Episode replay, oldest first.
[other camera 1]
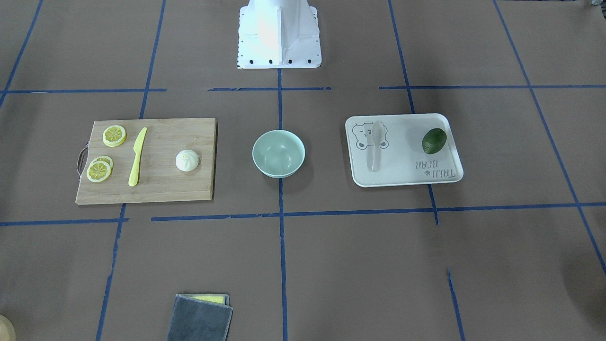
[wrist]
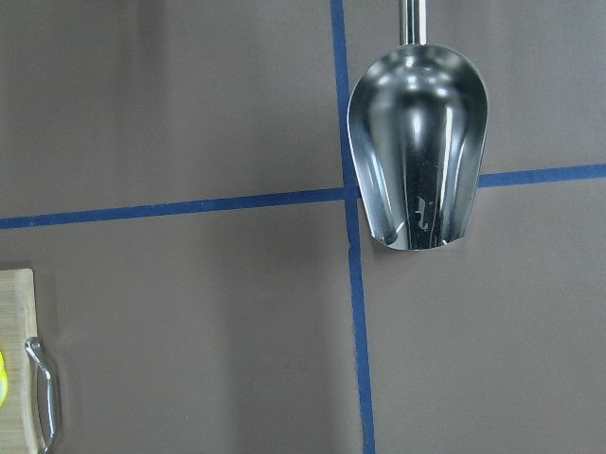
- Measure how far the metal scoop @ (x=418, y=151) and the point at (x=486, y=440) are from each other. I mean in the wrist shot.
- 23 centimetres
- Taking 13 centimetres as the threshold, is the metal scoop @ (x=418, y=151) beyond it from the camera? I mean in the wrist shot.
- yep
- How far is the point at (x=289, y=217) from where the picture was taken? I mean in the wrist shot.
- 36 centimetres
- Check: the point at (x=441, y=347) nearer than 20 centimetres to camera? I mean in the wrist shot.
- nope
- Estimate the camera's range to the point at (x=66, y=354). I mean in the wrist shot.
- 39 centimetres
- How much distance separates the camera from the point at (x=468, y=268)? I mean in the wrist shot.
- 34 centimetres
